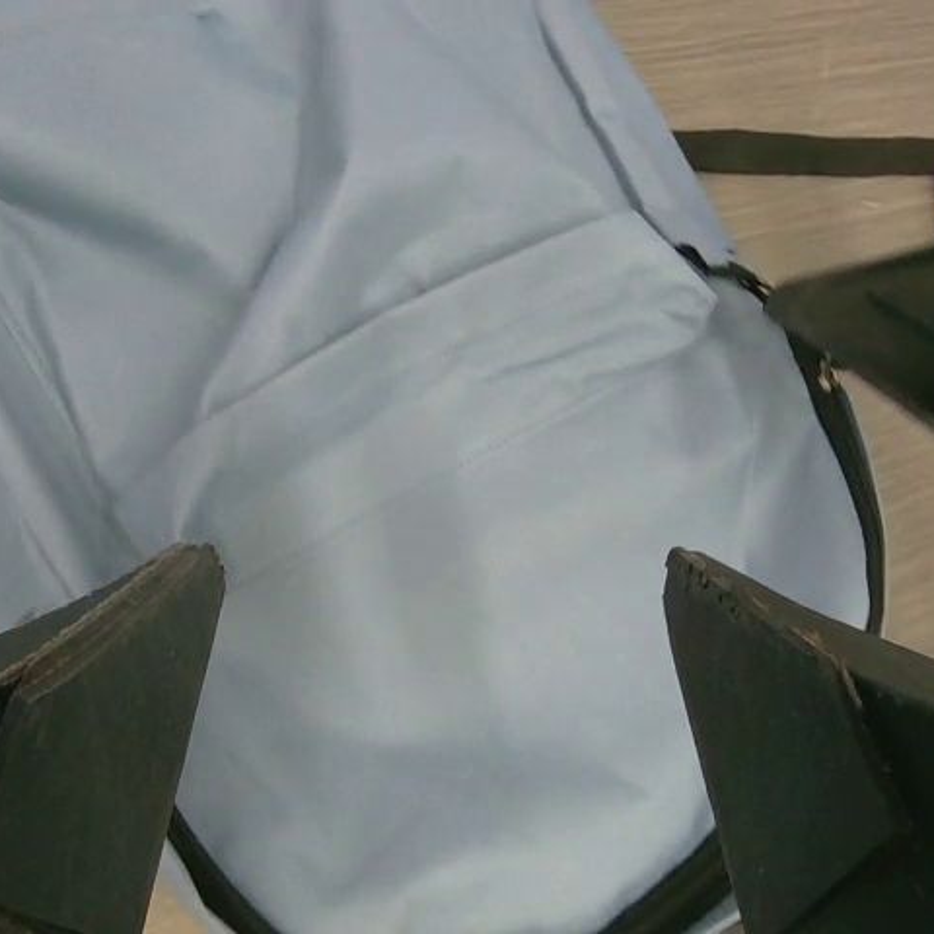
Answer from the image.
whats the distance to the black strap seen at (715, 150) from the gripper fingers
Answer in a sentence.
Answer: It's 37.1 cm.
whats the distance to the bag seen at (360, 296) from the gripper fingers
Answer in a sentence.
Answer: It's 13.6 cm.
